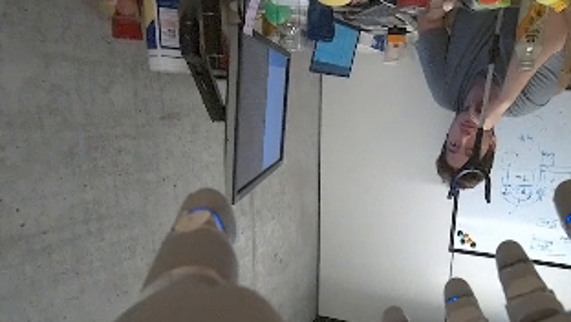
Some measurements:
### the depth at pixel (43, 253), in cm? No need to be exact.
Approx. 114 centimetres

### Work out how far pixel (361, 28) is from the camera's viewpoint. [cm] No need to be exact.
Approx. 223 centimetres

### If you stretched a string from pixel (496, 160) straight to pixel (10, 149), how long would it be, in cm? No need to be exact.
Approx. 184 centimetres

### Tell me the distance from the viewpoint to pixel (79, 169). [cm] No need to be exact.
Approx. 123 centimetres

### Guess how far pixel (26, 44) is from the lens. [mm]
Approx. 1119 millimetres

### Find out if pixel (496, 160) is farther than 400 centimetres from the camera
No

